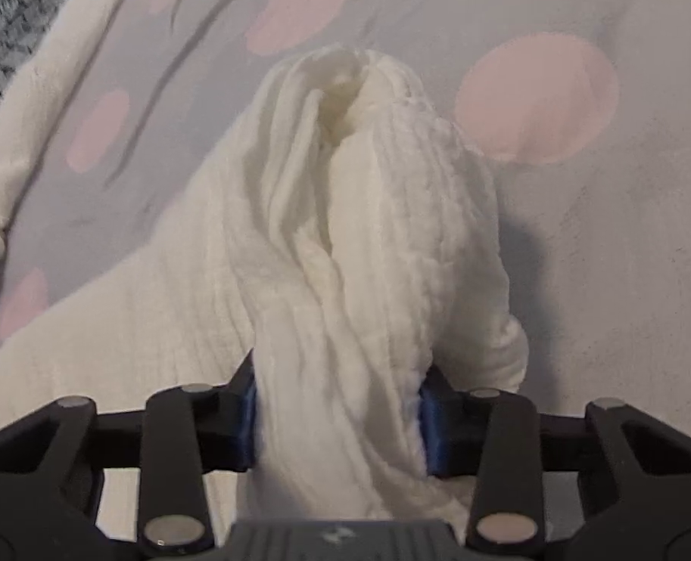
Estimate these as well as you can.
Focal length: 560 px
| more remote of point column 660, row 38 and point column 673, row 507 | point column 660, row 38 |
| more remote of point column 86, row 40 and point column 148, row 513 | point column 86, row 40 |
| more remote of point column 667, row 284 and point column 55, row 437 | point column 667, row 284 |
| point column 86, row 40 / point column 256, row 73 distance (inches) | 9.4 |
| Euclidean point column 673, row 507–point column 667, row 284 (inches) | 5.6 |
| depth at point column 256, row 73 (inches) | 12.7 |
